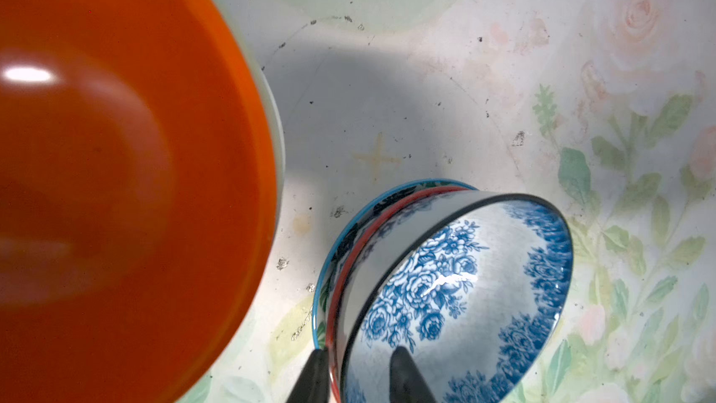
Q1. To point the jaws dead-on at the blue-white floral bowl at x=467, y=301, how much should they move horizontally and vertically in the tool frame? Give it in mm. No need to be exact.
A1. 66 to the right / 46 down

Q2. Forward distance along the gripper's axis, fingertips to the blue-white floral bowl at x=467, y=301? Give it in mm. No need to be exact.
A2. 63

